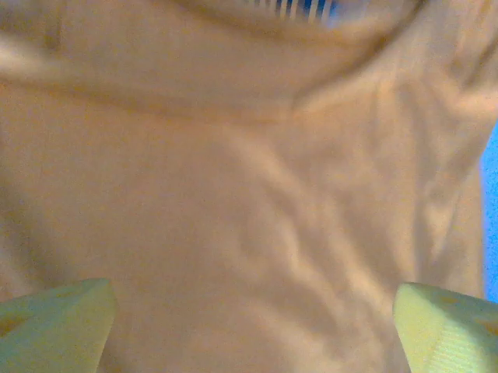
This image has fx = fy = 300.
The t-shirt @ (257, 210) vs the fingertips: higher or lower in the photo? higher
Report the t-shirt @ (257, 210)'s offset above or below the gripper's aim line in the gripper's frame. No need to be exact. down by 6 centimetres
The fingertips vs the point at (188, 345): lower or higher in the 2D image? higher
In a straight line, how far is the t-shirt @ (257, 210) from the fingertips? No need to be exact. 15 centimetres
